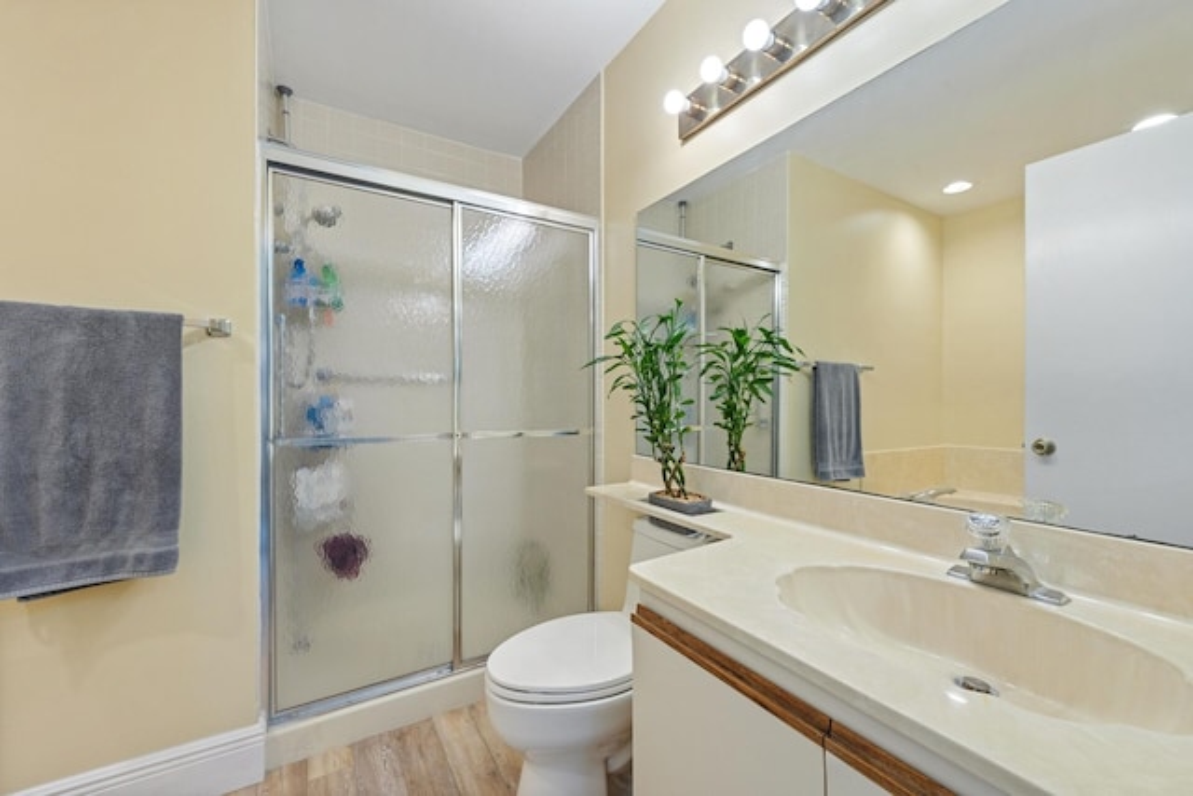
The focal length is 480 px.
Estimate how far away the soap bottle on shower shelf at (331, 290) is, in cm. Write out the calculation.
Opposite edges: (329, 263), (329, 324)
Real size ~ 20.7 cm
Apparent size = 324 - 263 = 61 px
Distance from the camera = focal length * real size / apparent size = 480 * 20.7 / 61 = 162.9 cm
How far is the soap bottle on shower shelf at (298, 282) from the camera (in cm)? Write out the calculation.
Opposite edges: (298, 258), (298, 306)
Real size ~ 15.8 cm
Apparent size = 306 - 258 = 48 px
Distance from the camera = focal length * real size / apparent size = 480 * 15.8 / 48 = 158.0 cm
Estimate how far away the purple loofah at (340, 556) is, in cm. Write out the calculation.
Opposite edges: (318, 553), (369, 553)
Real size ~ 17.5 cm
Apparent size = 369 - 318 = 51 px
Distance from the camera = focal length * real size / apparent size = 480 * 17.5 / 51 = 164.7 cm
